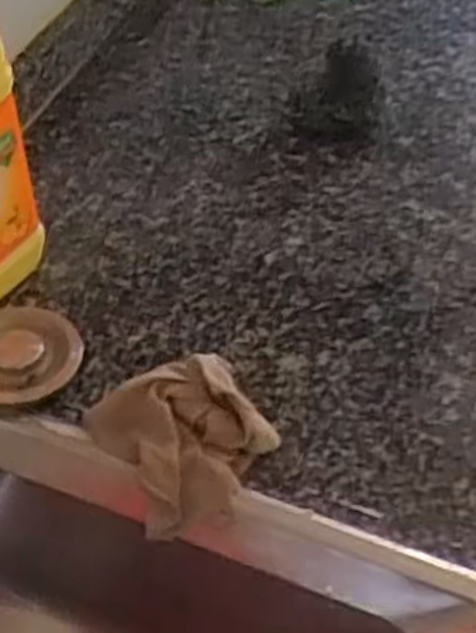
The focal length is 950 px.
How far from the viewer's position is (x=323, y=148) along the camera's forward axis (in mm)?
793

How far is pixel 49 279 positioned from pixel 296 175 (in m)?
0.221

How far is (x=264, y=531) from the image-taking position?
0.565 m

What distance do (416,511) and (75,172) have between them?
1.287ft

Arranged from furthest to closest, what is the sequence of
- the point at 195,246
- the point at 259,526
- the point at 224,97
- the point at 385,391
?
the point at 224,97, the point at 195,246, the point at 385,391, the point at 259,526

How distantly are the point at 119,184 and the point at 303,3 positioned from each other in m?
0.324

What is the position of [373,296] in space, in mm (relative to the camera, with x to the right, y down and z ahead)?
(98, -15, 686)

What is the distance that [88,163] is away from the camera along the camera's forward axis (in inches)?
30.89

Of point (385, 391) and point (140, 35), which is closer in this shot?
point (385, 391)

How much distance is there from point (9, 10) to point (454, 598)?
0.717 metres

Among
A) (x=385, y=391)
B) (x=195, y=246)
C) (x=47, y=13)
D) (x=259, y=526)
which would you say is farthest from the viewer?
(x=47, y=13)

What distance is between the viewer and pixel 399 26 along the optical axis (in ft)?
3.006

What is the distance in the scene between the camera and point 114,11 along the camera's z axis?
35.32 inches

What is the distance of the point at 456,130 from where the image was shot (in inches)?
31.82

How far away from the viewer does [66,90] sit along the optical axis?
0.840 metres

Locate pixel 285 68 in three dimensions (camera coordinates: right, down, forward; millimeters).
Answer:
(44, -231, 870)

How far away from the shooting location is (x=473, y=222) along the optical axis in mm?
734

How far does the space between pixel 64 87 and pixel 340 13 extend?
11.63 inches

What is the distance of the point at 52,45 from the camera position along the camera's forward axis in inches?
32.54

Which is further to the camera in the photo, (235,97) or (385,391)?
(235,97)

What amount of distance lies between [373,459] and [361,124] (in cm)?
31.7

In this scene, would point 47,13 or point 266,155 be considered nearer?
point 266,155

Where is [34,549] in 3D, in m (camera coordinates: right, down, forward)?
(-0.144, 0.164, 0.669)
